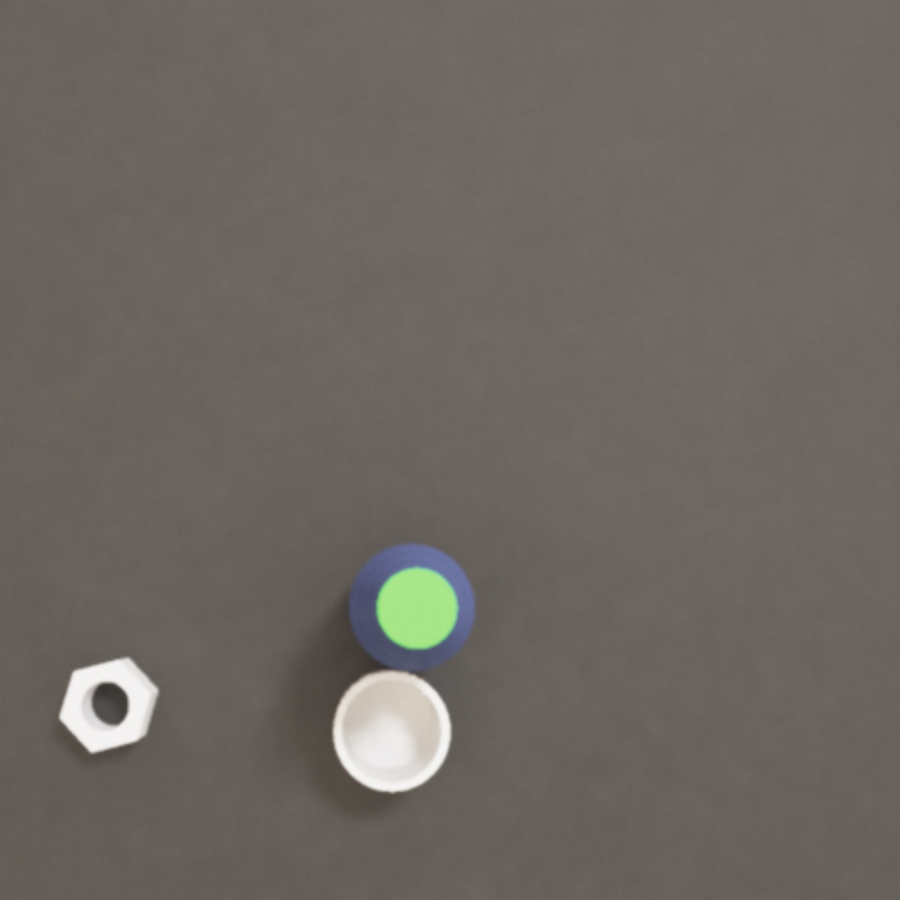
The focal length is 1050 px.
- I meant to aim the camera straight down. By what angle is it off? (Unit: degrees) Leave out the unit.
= 9
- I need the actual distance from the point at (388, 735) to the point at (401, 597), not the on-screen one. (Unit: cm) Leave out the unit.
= 14
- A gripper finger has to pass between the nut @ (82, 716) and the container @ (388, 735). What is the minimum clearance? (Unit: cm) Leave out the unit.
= 9
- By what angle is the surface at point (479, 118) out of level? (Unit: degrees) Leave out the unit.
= 0
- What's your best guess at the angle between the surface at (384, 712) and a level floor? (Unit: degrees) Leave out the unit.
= 0
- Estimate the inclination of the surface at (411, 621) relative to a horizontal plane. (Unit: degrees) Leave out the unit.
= 0
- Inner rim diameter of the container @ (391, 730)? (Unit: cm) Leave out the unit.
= 5
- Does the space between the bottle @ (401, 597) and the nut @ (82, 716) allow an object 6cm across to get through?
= Yes
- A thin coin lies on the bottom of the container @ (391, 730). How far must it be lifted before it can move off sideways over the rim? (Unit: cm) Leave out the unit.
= 3
